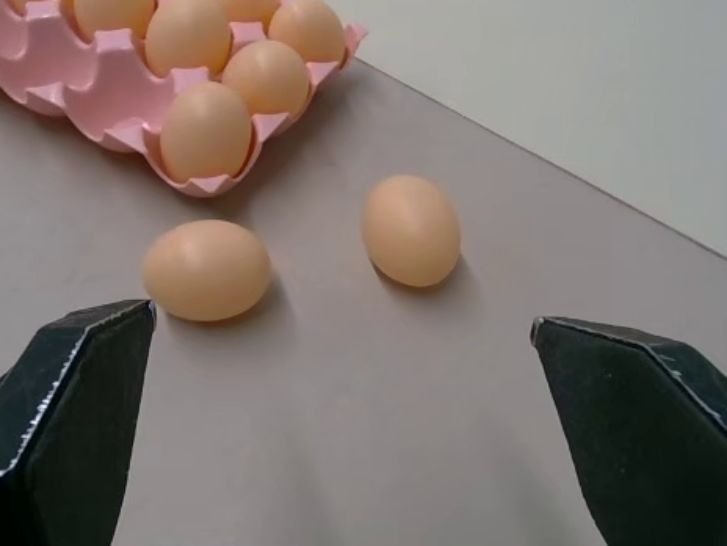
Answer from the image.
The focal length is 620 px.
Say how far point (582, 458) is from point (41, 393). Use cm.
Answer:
Around 7.3 cm.
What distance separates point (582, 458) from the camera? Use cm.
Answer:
Around 9.1 cm.
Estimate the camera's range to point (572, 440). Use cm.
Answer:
Around 9.4 cm.
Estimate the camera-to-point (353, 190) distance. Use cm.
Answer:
Around 28.7 cm.
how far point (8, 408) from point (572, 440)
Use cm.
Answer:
Around 7.6 cm.
